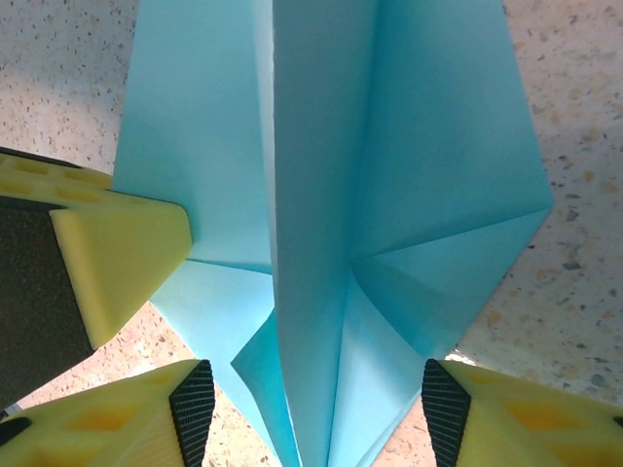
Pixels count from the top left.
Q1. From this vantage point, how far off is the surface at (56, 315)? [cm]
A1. Around 8.2 cm

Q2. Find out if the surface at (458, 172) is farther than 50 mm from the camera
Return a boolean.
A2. True

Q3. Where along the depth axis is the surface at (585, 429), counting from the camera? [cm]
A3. Around 5.9 cm

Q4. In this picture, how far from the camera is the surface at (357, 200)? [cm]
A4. Around 11.0 cm

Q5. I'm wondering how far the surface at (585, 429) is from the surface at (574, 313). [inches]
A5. Around 1.5 in

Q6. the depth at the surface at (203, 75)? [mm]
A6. Around 100 mm

